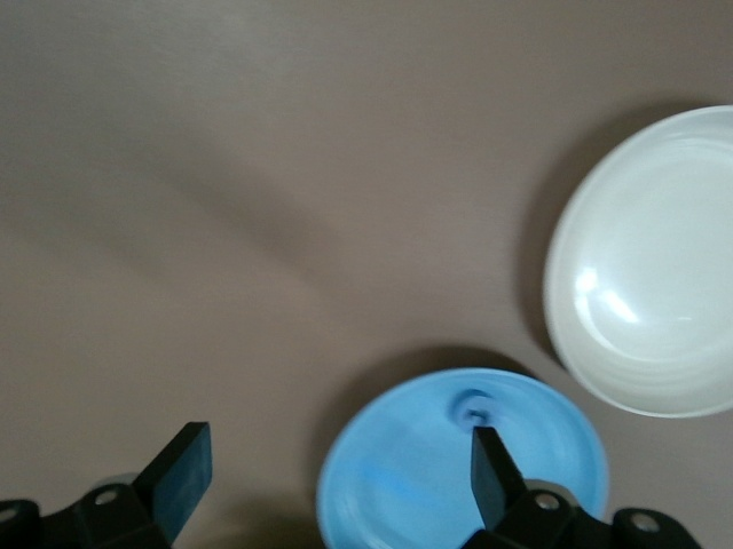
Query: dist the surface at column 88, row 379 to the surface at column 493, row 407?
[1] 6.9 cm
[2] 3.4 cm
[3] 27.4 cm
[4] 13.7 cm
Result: [3]
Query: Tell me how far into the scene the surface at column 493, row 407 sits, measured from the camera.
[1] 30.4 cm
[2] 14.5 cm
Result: [1]
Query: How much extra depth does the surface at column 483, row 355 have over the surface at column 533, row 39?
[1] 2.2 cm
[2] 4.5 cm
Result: [2]
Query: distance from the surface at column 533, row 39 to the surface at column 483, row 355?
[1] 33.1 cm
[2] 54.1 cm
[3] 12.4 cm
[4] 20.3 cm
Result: [4]
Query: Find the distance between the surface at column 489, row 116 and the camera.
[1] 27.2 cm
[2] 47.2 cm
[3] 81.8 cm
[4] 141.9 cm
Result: [1]
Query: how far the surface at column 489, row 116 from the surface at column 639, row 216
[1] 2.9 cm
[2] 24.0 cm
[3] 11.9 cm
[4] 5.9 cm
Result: [3]
